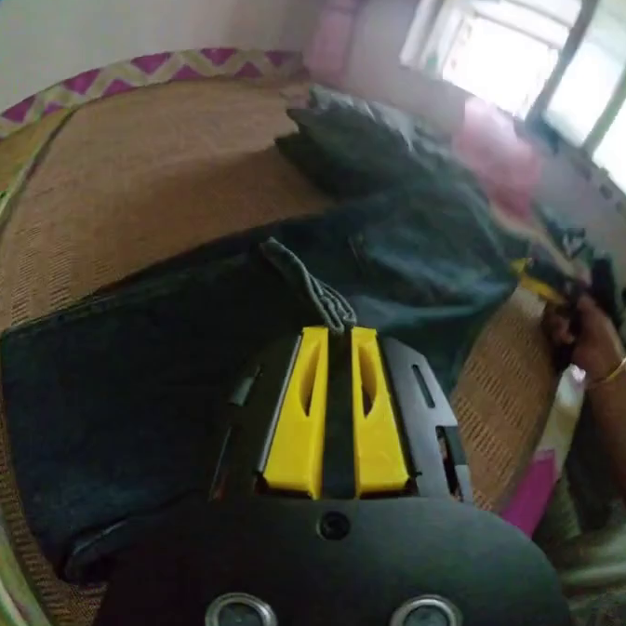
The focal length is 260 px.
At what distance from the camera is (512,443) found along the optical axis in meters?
0.246

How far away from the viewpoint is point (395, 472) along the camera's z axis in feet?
0.197

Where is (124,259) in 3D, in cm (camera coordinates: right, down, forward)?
(-23.9, -6.8, 28.8)

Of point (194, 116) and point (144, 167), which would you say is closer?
point (144, 167)

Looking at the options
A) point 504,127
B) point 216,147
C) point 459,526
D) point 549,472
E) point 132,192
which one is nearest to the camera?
point 459,526

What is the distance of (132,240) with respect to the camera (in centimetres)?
31.1

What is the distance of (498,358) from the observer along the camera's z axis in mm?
317

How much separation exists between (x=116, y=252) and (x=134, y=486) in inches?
10.91

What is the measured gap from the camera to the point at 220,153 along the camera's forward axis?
0.503 m

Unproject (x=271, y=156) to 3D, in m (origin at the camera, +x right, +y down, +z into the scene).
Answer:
(-0.098, -0.340, 0.526)

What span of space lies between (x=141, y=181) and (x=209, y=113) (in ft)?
1.628

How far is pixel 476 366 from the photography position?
0.302 m

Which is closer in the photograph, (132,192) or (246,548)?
(246,548)

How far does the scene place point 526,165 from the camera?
734 mm

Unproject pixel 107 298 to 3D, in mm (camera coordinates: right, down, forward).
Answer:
(-232, -19, 251)

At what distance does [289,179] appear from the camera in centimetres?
46.9

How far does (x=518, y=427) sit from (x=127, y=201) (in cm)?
66.8

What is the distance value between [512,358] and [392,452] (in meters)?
0.377

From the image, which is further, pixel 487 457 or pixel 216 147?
pixel 216 147

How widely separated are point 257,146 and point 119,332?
1.704ft

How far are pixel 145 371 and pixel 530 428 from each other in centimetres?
46.4

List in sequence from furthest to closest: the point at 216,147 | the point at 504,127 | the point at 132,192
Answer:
the point at 504,127 > the point at 216,147 > the point at 132,192

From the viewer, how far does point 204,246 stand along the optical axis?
313 millimetres
